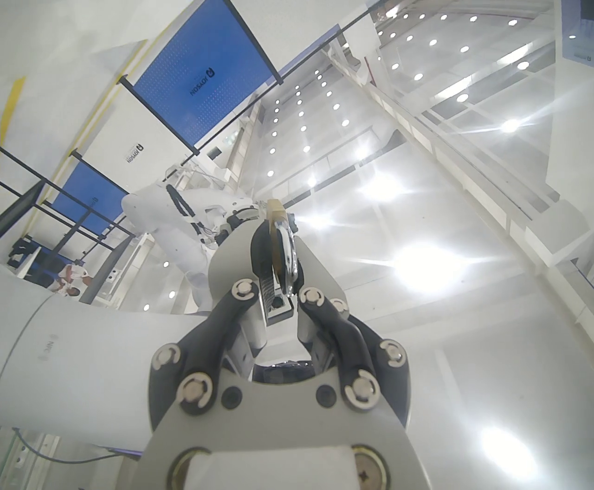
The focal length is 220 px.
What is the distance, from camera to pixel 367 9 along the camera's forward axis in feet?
6.542

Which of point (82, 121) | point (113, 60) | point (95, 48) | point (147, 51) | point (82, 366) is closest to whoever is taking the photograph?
point (95, 48)

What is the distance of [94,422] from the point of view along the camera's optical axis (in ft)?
1.031

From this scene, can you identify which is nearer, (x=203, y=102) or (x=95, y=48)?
(x=95, y=48)

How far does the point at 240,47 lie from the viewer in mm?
2272

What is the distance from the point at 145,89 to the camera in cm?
258.6

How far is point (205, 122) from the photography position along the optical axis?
2827 mm

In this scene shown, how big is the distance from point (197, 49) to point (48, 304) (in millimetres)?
3014

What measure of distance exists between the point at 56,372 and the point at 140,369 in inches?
4.69

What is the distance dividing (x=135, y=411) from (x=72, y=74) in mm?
2511

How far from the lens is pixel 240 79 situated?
2.484 meters

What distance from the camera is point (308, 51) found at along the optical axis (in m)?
2.283

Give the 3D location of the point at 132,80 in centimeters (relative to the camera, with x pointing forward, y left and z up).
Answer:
(251.6, 188.3, 198.8)

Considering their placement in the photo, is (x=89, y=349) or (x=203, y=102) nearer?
(x=89, y=349)

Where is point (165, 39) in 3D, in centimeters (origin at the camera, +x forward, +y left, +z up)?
(222.5, 132.4, 221.9)

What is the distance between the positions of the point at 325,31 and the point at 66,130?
305.5 centimetres

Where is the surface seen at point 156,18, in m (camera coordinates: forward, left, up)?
(0.353, 0.232, 0.398)

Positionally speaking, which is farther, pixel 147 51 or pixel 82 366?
pixel 147 51

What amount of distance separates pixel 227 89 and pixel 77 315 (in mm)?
2963

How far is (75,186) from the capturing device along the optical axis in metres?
3.619

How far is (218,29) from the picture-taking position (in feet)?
7.106

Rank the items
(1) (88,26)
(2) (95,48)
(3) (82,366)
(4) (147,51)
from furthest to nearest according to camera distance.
(4) (147,51)
(3) (82,366)
(2) (95,48)
(1) (88,26)

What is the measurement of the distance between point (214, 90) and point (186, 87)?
346 mm
